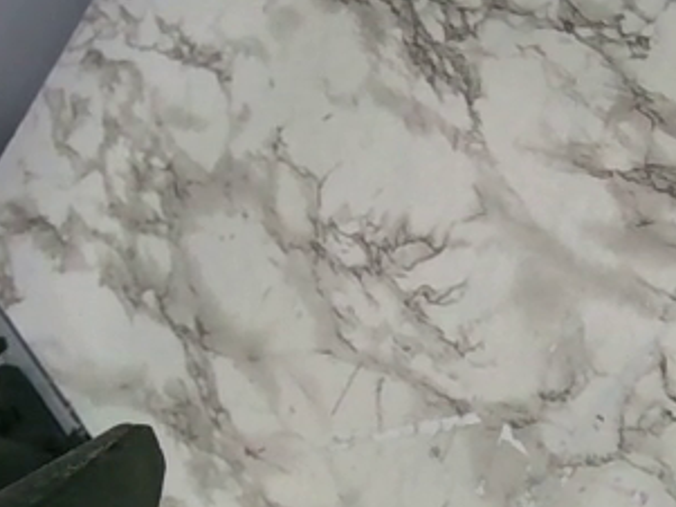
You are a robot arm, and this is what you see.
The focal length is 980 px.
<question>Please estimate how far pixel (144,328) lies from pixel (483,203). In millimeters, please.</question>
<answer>240 mm</answer>
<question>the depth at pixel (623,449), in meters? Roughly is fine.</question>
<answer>0.39 m</answer>
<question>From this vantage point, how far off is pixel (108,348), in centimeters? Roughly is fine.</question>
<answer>62 cm</answer>
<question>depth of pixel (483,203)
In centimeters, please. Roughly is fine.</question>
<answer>47 cm</answer>
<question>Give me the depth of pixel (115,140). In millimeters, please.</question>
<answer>678 mm</answer>
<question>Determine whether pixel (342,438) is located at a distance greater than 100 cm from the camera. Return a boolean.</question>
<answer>false</answer>
